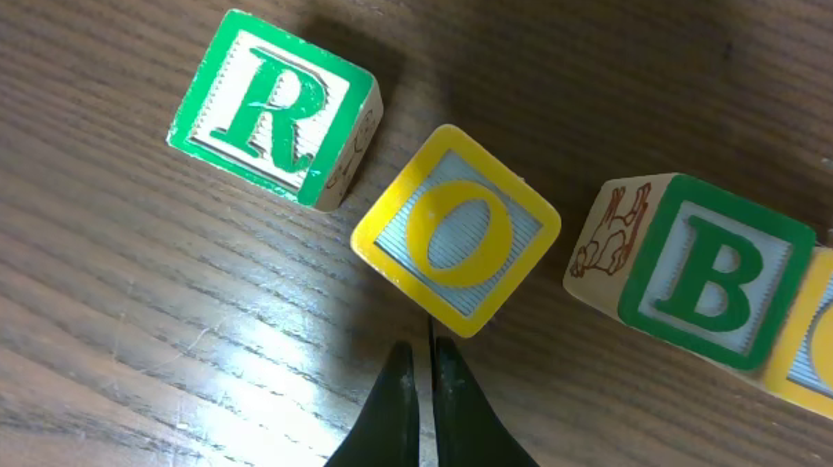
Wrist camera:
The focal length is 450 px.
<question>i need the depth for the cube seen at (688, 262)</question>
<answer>about 8.3 centimetres</answer>
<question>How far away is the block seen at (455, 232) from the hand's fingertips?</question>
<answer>about 3.5 centimetres</answer>
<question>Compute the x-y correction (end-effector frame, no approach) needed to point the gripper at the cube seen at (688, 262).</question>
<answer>right 5.1 centimetres; up 2.9 centimetres</answer>
